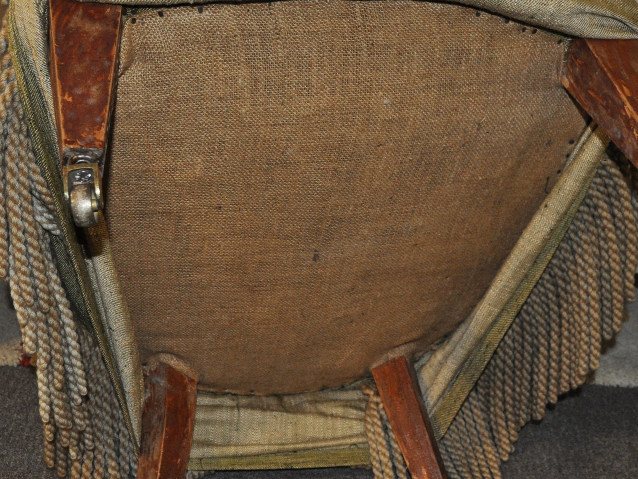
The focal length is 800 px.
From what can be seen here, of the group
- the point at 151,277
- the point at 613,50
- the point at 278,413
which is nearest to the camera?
the point at 613,50

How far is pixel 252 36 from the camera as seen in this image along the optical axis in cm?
60

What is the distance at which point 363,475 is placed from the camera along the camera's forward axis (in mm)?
1093

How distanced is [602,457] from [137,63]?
2.93 feet

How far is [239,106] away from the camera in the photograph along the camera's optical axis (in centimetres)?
62

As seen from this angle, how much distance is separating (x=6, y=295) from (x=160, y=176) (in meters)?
0.83

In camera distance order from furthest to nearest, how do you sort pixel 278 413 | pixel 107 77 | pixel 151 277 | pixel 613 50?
1. pixel 278 413
2. pixel 151 277
3. pixel 613 50
4. pixel 107 77

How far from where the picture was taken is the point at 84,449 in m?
0.93

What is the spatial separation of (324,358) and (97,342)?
0.25 m

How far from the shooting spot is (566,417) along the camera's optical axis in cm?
121

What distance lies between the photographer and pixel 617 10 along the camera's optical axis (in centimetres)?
61

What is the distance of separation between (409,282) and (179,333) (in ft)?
0.81

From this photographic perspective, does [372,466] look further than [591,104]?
Yes

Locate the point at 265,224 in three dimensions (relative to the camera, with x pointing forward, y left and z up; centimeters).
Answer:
(73, 5, 1)

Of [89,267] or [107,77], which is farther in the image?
[89,267]

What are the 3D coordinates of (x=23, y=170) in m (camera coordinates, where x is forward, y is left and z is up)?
(0.67, 0.25, 0.06)

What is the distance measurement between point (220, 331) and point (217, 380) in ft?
0.39

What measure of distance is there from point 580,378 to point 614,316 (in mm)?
98

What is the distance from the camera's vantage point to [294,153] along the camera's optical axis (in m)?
0.67

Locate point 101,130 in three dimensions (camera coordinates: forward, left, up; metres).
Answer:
(0.51, 0.14, 0.07)

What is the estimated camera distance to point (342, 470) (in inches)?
43.4

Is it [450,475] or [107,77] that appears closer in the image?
[107,77]

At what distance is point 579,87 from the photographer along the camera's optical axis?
2.13 feet
